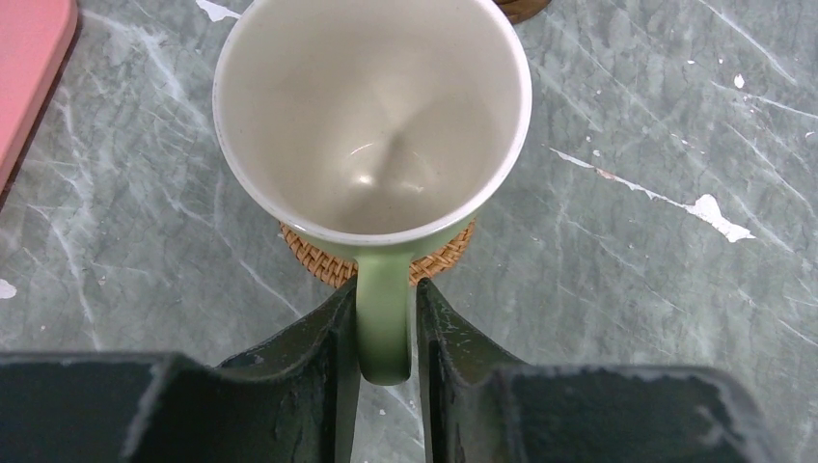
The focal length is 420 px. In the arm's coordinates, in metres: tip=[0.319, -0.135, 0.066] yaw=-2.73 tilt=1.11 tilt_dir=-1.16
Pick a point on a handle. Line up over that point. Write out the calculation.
Handle: at (382, 296)
Where the gripper would land: (390, 282)
Gap right in the image ≈ -0.001 m
Gap up in the image ≈ -0.007 m
Image right, in the arm's axes = (cos(yaw), sin(yaw)) = (cos(-2.73), sin(-2.73)) = (-0.916, -0.400)
Image up, in the arm's axes = (-sin(yaw), cos(yaw)) = (0.400, -0.916)
Move = gap right * image right + gap up * image up = -0.001 * (-0.916, -0.400) + (-0.007) * (0.400, -0.916) = (-0.002, 0.007) m
New position = tip + move = (0.319, -0.135) + (-0.002, 0.007) = (0.317, -0.128) m
Distance to move = sqrt((-0.002)^2 + 0.007^2) = 0.007 m
Already lined up (within 0.02 m)? 0.007 < 0.02, so yes
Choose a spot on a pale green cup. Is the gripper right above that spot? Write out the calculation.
Pale green cup: at (373, 89)
Where the gripper would land: (390, 282)
Gap right in the image ≈ -0.006 m
Gap up in the image ≈ 0.070 m
Image right, in the arm's axes = (cos(yaw), sin(yaw)) = (cos(-2.73), sin(-2.73)) = (-0.916, -0.400)
Image up, in the arm's axes = (-sin(yaw), cos(yaw)) = (0.400, -0.916)
Move = gap right * image right + gap up * image up = -0.006 * (-0.916, -0.400) + 0.070 * (0.400, -0.916) = (0.033, -0.062) m
New position = tip + move = (0.319, -0.135) + (0.033, -0.062) = (0.352, -0.197) m
Distance to move = sqrt(0.033^2 + (-0.062)^2) = 0.070 m
Lined up (within 0.02 m)? 0.070 >= 0.02, so no
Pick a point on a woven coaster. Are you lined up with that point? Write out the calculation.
Woven coaster: at (333, 270)
Where the gripper would land: (390, 282)
Gap right in the image ≈ -0.029 m
Gap up in the image ≈ 0.011 m
Image right, in the arm's axes = (cos(yaw), sin(yaw)) = (cos(-2.73), sin(-2.73)) = (-0.916, -0.400)
Image up, in the arm's axes = (-sin(yaw), cos(yaw)) = (0.400, -0.916)
Move = gap right * image right + gap up * image up = -0.029 * (-0.916, -0.400) + 0.011 * (0.400, -0.916) = (0.031, 0.002) m
New position = tip + move = (0.319, -0.135) + (0.031, 0.002) = (0.350, -0.133) m
Distance to move = sqrt(0.031^2 + 0.002^2) = 0.031 m
Lined up (within 0.02 m)? 0.031 >= 0.02, so no
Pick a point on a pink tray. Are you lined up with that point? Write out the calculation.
Pink tray: at (38, 21)
Where the gripper would land: (390, 282)
Gap right in the image ≈ -0.191 m
Gap up in the image ≈ 0.141 m
Image right, in the arm's axes = (cos(yaw), sin(yaw)) = (cos(-2.73), sin(-2.73)) = (-0.916, -0.400)
Image up, in the arm's axes = (-sin(yaw), cos(yaw)) = (0.400, -0.916)
Move = gap right * image right + gap up * image up = -0.191 * (-0.916, -0.400) + 0.141 * (0.400, -0.916) = (0.231, -0.053) m
New position = tip + move = (0.319, -0.135) + (0.231, -0.053) = (0.550, -0.188) m
Distance to move = sqrt(0.231^2 + (-0.053)^2) = 0.237 m
Lined up (within 0.02 m)? 0.237 >= 0.02, so no
